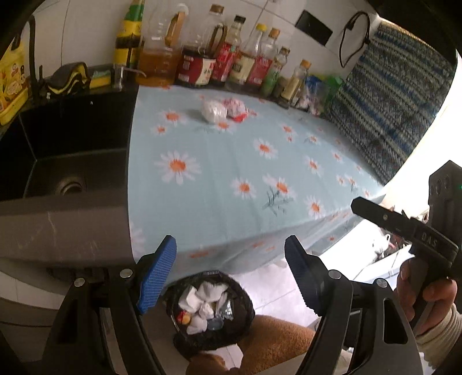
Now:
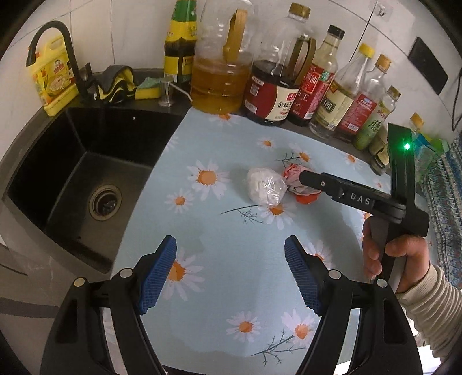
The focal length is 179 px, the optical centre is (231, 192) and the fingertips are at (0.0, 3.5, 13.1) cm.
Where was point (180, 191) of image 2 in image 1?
[158, 125]
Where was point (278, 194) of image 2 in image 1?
[223, 115]
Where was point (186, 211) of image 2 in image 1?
[168, 133]
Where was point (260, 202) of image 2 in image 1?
[213, 120]
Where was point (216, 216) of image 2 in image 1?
[189, 132]
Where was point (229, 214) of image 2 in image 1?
[197, 130]
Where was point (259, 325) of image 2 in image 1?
[252, 185]
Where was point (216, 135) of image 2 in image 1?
[166, 96]
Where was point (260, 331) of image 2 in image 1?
[255, 189]
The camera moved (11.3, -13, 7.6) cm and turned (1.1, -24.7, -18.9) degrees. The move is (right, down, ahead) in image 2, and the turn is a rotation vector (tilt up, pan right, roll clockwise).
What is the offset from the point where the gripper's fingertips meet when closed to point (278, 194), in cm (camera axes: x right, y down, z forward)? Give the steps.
In image 1: (223, 115)
Lens distortion: too large to triangulate
Estimated depth: about 22.4 cm
Right of the camera = (x - centre x) * depth / focal length = (278 - 231) * 22.4 / 179 = 5.9 cm
Down from the camera = (y - centre y) * depth / focal length = (194 - 192) * 22.4 / 179 = 0.3 cm
From the fingertips = (right, down, depth) - fingertips = (5.9, 0.3, 22.4) - (0.0, 3.5, 13.1) = (5.9, -3.2, 9.3) cm
Would the fingertips close on that exact spot? no
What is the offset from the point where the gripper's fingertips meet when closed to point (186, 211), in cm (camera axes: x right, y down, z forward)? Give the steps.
In image 1: (168, 133)
Lens distortion: small
Without the rotation = (168, 133) rotated by (-1.1, 24.7, 18.9) degrees = (267, 134)
Shift in x = 267 - 186 = 81 px
Pixels from centre = 267 - 231 = 36 px
Depth = (focal length * move right - pixels from centre * move ahead) / shift = (179 * 11.3 - 36 * 7.6) / 81 = (2022.7 - 273.6) / 81 = 1749.1 / 81 = 21.6 cm
Right of the camera: about -5.7 cm
Down from the camera: about 2.4 cm
From the fingertips = (right, down, depth) - fingertips = (-5.7, 2.4, 21.6) - (0.0, 3.5, 13.1) = (-5.7, -1.1, 8.5) cm
Would the fingertips close on that exact spot? no
